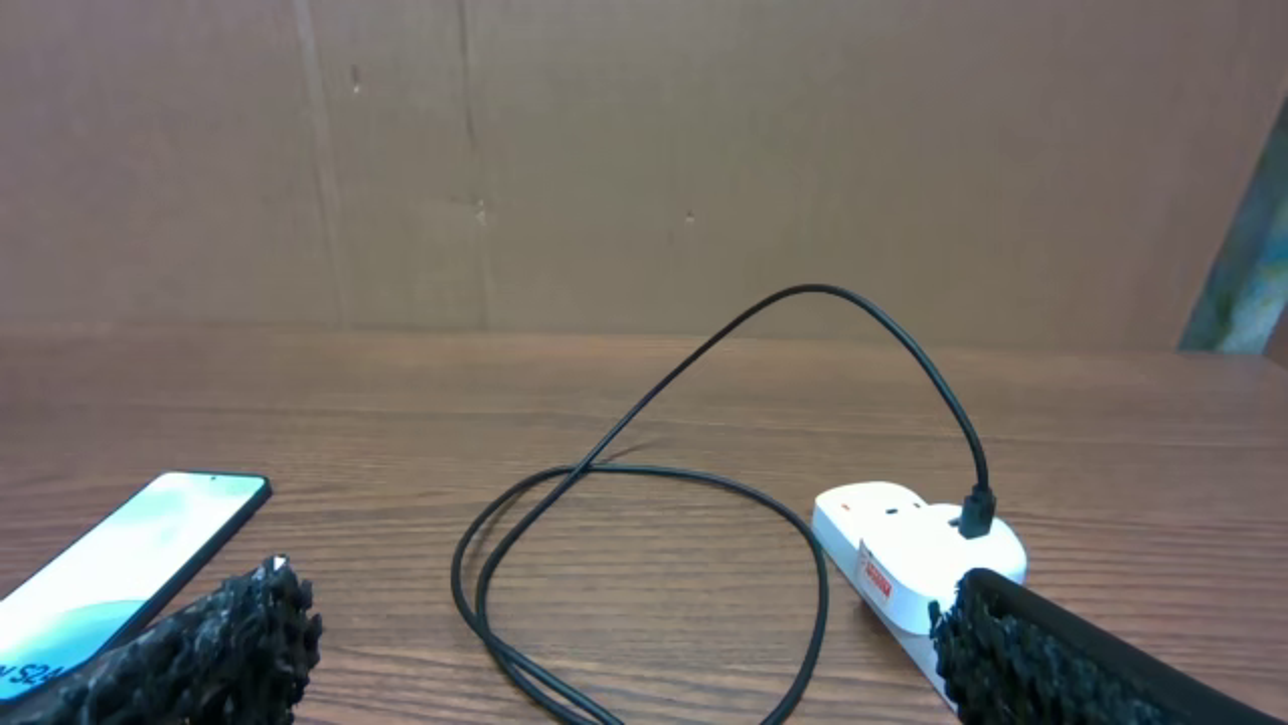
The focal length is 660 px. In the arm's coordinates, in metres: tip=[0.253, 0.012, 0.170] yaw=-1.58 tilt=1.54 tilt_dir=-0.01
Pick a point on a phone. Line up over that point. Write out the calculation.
Phone: at (101, 591)
Where the gripper would land: below the image
Error right in the image ~ -0.272 m
Error up in the image ~ 0.168 m
Image right, in the arm's axes = (cos(yaw), sin(yaw)) = (cos(-1.58), sin(-1.58)) = (-0.009, -1.000)
Image up, in the arm's axes = (-sin(yaw), cos(yaw)) = (1.000, -0.009)
Move = error right * image right + error up * image up = -0.272 * (-0.009, -1.000) + 0.168 * (1.000, -0.009) = (0.170, 0.270) m
New position = tip + move = (0.253, 0.012) + (0.170, 0.270) = (0.423, 0.282) m
Length of the move = sqrt(0.170**2 + 0.270**2) = 0.319 m
Lined up to begin with (within 0.02 m)? 0.319 >= 0.02, so no
